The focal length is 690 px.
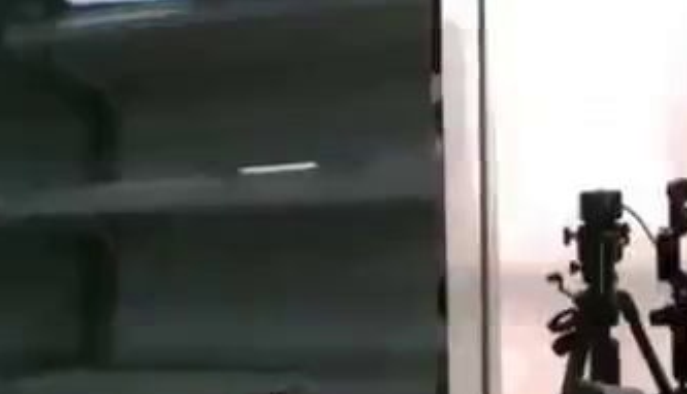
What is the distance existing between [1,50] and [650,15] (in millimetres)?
1411

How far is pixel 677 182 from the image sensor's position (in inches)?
44.37

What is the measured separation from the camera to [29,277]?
1.51 metres

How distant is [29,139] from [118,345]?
19.97 inches

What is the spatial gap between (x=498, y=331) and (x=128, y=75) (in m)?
1.04

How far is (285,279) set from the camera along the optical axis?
1566 mm

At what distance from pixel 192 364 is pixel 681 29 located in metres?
1.34

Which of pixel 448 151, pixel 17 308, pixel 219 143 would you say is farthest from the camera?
pixel 219 143

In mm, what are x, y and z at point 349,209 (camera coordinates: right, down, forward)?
(18, 29, 1532)

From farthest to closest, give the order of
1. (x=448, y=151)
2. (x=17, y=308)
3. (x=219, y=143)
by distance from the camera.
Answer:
(x=219, y=143), (x=17, y=308), (x=448, y=151)

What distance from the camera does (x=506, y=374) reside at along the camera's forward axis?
1523 millimetres

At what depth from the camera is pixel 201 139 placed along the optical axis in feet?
5.55

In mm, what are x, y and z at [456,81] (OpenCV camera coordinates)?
(176, -175, 1051)

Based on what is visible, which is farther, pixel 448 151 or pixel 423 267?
pixel 423 267

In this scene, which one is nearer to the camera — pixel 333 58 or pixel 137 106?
pixel 333 58

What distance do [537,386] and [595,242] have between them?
0.51 meters

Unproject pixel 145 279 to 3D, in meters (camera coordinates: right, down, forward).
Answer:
(-0.464, 0.199, 1.677)

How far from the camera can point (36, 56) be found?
155.9 cm

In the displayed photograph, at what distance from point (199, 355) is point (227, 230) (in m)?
0.29

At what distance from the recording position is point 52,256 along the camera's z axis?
157.6cm

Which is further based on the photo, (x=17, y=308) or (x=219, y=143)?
(x=219, y=143)

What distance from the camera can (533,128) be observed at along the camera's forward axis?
1.60m

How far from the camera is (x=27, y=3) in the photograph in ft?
5.16
